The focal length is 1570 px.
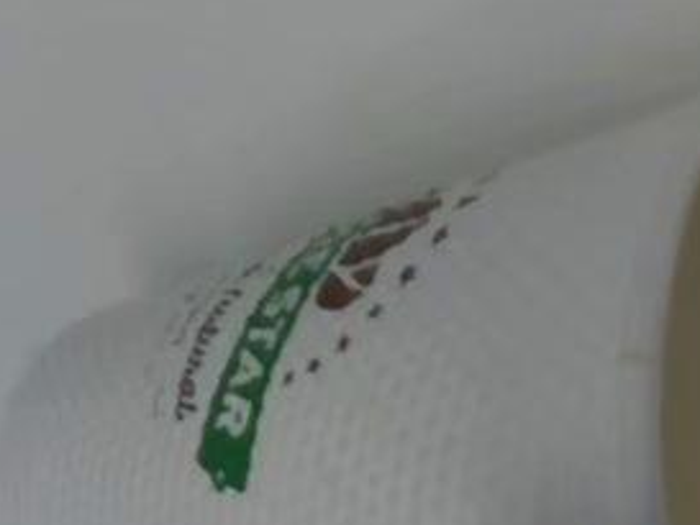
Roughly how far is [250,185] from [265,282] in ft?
0.28

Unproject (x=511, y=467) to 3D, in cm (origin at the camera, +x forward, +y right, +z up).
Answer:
(14.7, 1.5, -1.9)

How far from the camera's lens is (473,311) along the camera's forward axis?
0.16m

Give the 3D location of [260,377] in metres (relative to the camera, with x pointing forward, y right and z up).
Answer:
(0.178, -0.010, -0.013)

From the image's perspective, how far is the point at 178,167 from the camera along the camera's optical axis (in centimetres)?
28.2

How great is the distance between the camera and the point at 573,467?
142 millimetres

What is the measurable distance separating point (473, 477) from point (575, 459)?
12mm

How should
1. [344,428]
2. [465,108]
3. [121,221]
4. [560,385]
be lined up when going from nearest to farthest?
[560,385] < [344,428] < [465,108] < [121,221]

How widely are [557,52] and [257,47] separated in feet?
0.18

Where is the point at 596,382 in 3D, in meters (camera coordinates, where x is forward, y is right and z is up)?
(0.141, 0.022, -0.011)

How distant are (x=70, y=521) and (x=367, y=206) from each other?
0.08m

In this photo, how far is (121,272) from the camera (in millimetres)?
292

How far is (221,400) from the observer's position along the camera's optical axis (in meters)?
0.18

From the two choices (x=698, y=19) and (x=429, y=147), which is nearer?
(x=698, y=19)

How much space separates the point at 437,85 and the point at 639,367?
0.12m

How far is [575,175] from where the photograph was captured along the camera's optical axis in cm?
16.1

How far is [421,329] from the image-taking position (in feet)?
0.53

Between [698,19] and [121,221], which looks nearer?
[698,19]

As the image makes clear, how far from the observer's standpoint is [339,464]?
0.17 metres

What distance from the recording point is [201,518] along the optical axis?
184 millimetres

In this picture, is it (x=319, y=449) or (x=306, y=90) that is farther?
(x=306, y=90)

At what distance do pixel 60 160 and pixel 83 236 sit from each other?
1.5 cm

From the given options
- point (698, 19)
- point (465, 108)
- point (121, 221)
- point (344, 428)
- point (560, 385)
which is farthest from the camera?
point (121, 221)
